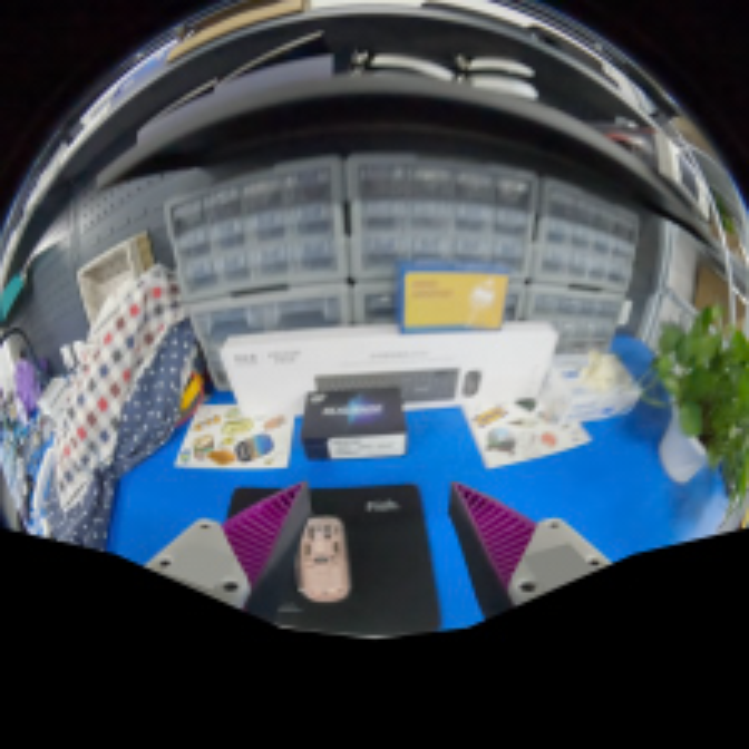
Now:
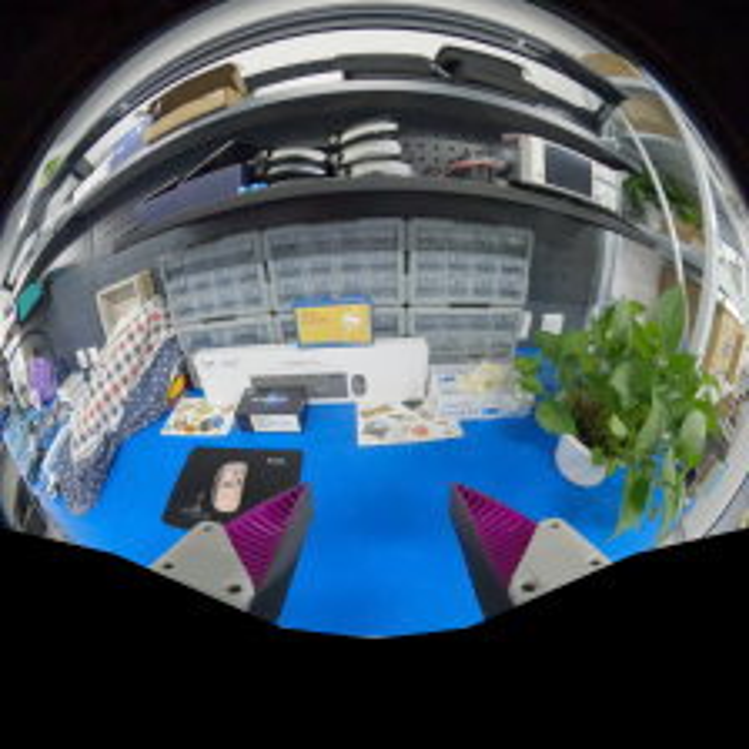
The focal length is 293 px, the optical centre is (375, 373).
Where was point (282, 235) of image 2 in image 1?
[378, 166]
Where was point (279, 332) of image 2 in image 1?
[358, 310]
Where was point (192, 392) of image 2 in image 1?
[213, 397]
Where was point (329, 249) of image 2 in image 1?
[444, 194]
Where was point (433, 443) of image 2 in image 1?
[564, 452]
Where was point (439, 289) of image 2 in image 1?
[562, 265]
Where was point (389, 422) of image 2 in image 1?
[512, 431]
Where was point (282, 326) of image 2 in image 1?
[365, 300]
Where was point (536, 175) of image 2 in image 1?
[675, 174]
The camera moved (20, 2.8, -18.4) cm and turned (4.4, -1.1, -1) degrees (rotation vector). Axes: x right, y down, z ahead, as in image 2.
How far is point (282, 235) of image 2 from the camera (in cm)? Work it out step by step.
Same point in image 1: (378, 166)
Lens distortion: too large to triangulate
Depth by eye ~ 51.9 cm
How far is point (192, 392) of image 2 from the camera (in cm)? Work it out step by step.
Same point in image 1: (213, 397)
Lens distortion: too large to triangulate
Depth by eye ~ 71.0 cm
